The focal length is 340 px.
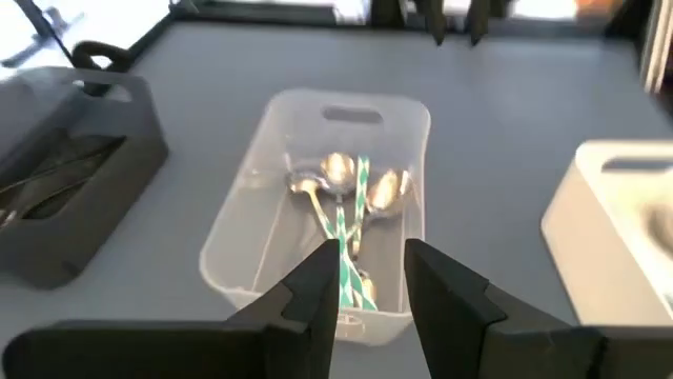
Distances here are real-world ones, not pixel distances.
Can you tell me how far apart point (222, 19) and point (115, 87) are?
303 mm

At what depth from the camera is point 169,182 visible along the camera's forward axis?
342mm

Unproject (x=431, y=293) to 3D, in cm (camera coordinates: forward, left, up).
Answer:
(8.2, -2.2, -2.4)

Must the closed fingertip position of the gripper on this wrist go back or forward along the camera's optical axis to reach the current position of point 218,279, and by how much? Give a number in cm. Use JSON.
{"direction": "forward", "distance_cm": 10.0}

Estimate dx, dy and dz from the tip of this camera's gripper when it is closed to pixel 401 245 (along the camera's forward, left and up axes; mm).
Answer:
(184, -43, -26)

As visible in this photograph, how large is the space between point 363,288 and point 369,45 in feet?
1.270

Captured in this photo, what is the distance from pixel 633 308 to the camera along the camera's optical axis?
0.639 ft

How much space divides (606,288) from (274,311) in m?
0.247

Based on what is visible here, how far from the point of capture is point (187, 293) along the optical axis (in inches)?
10.57

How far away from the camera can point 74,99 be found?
36.3 cm

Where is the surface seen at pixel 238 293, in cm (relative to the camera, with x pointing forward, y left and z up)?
(18.5, 5.5, -5.4)

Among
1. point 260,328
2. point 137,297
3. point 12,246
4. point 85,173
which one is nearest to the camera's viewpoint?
point 260,328

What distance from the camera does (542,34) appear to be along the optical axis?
0.524 metres

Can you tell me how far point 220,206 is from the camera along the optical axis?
322 mm

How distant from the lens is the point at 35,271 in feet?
0.830

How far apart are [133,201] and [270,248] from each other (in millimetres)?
146

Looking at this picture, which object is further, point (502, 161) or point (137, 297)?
point (502, 161)

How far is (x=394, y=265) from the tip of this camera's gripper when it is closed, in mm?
181

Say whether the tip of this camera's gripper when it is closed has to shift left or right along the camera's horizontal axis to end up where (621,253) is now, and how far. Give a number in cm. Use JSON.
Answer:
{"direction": "right", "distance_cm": 16.2}

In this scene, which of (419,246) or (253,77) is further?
(253,77)

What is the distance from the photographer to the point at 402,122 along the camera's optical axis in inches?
11.97

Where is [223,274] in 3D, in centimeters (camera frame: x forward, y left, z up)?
(21.9, 7.5, -5.2)

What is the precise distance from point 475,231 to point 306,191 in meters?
0.160

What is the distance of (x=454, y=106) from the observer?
1.366 feet

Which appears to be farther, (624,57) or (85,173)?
(624,57)

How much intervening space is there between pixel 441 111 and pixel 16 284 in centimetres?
44.5

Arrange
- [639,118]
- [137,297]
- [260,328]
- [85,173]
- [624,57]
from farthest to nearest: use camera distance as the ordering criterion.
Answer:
[624,57] → [639,118] → [85,173] → [137,297] → [260,328]
